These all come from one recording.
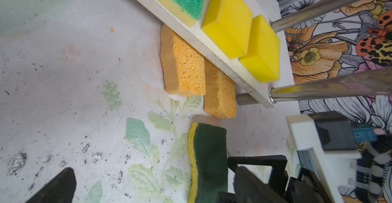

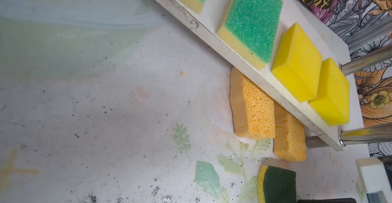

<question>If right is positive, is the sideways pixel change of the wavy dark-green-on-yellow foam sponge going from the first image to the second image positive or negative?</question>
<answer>positive</answer>
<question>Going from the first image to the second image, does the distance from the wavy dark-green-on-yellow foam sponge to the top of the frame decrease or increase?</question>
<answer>increase</answer>
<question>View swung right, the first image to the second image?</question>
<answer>no</answer>
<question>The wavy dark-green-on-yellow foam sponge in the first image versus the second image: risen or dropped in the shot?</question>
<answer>risen</answer>
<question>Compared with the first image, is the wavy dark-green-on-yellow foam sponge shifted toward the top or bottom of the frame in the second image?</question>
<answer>bottom</answer>
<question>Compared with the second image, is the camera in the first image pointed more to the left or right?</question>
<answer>right</answer>
